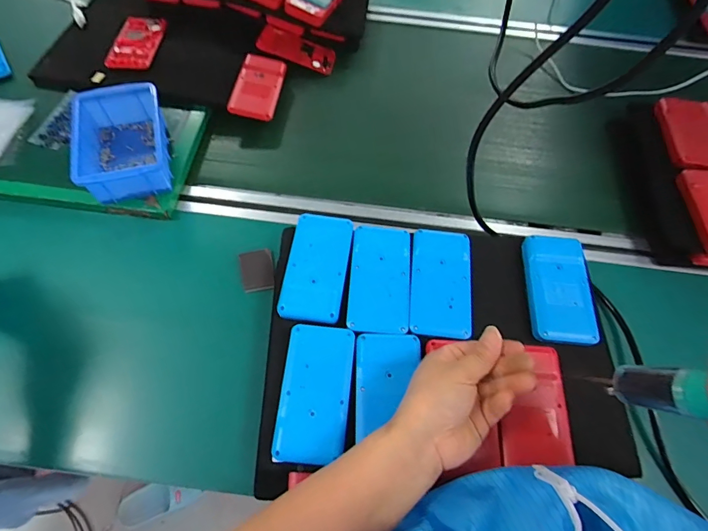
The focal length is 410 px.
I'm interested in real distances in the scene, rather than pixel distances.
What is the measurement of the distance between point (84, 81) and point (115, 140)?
0.443 feet

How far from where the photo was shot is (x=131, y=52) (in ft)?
2.00

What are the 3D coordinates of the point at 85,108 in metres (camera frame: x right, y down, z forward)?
(-0.340, -0.199, 0.516)

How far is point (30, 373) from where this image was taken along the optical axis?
0.43 metres

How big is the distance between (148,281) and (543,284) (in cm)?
45.7

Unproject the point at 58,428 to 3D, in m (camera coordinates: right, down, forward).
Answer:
(-0.296, 0.163, 0.408)

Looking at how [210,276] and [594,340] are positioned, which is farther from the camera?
[210,276]

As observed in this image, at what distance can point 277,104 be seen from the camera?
595 mm

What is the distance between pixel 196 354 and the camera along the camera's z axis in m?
0.46

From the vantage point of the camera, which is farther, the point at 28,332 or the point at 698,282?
the point at 698,282

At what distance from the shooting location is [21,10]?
2.981ft

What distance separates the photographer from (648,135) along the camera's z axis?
600 millimetres

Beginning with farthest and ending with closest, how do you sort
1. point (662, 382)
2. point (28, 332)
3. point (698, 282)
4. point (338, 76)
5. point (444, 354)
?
point (338, 76)
point (698, 282)
point (28, 332)
point (444, 354)
point (662, 382)

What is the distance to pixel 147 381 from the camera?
44.5 cm

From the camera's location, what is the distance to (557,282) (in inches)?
17.28

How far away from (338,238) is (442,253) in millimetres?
114

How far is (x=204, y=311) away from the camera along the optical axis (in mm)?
483

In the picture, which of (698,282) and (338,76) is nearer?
(698,282)

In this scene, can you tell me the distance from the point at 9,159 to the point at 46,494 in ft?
1.34

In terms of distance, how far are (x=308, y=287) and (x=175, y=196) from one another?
0.784ft

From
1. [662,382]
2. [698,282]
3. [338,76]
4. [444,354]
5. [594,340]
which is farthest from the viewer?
[338,76]

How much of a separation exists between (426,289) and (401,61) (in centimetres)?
46.9

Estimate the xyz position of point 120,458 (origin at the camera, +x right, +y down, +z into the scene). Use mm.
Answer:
(-225, 186, 393)
